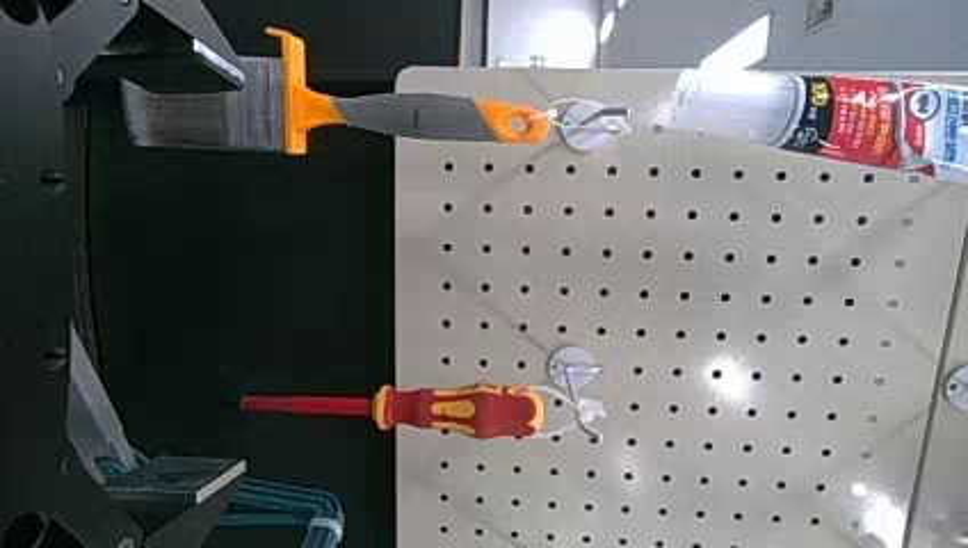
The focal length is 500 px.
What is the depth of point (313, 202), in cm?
37.7
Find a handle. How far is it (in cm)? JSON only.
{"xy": [482, 409], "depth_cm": 28.2}
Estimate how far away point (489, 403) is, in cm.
28.3
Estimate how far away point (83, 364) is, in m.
0.228
